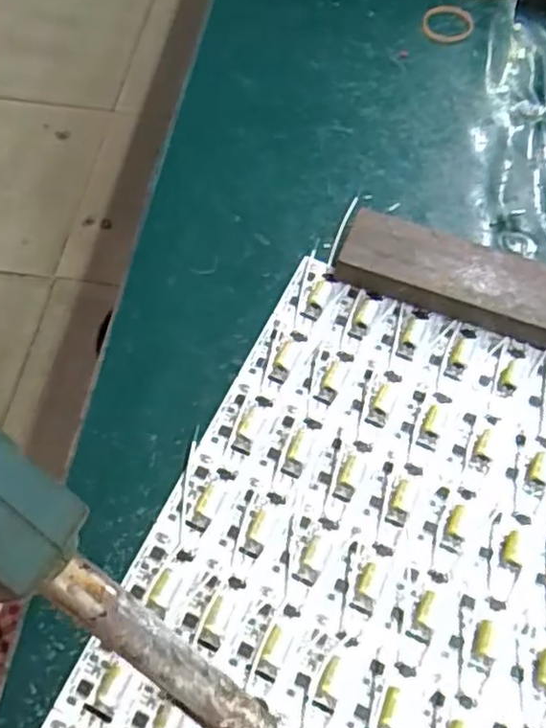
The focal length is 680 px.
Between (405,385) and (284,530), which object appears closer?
(284,530)

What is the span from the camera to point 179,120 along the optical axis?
361 mm

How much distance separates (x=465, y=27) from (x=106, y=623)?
1.221ft

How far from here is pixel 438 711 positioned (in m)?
0.24

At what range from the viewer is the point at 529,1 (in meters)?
0.39

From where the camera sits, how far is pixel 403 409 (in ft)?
0.94

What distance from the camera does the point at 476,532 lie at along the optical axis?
0.27 meters

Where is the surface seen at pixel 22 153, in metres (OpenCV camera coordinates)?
(-0.480, -0.404, 1.299)

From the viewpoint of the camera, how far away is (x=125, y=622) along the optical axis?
0.18m

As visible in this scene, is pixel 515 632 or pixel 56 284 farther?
pixel 56 284

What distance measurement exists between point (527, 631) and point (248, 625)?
10.1 cm

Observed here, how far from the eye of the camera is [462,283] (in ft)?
0.96

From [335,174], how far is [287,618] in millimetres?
211

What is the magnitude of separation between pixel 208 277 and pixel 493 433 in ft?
0.47

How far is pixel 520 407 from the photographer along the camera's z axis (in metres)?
0.29

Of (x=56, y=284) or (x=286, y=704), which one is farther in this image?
(x=56, y=284)

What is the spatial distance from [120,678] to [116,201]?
3.500 feet

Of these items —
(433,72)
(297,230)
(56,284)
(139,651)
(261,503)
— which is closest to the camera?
(139,651)

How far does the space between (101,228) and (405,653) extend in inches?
42.23

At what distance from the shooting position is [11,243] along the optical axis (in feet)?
4.07

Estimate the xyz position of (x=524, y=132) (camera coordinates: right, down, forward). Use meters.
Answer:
(0.134, -0.123, 0.358)

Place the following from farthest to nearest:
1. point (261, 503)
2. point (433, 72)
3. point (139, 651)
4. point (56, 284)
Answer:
point (56, 284), point (433, 72), point (261, 503), point (139, 651)

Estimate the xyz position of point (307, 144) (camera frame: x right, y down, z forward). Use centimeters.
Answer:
(1.8, -11.4, 35.1)
